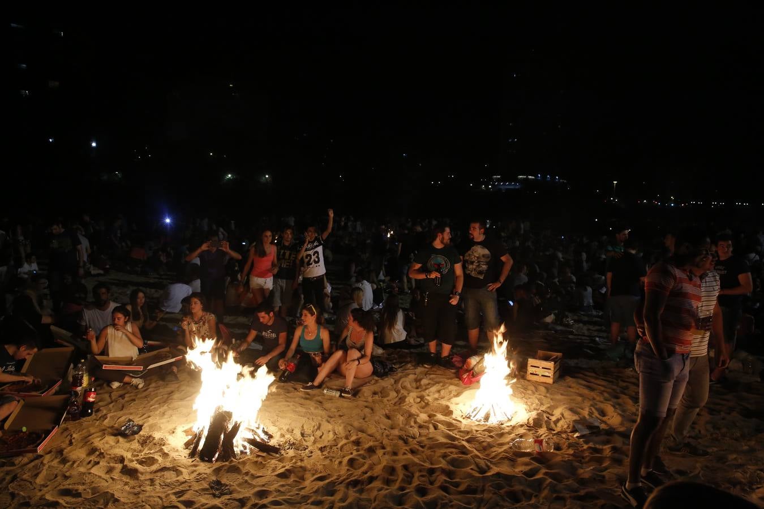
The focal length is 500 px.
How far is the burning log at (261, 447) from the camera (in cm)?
490.2
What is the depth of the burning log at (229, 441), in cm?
478.1
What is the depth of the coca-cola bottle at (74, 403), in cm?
556.2
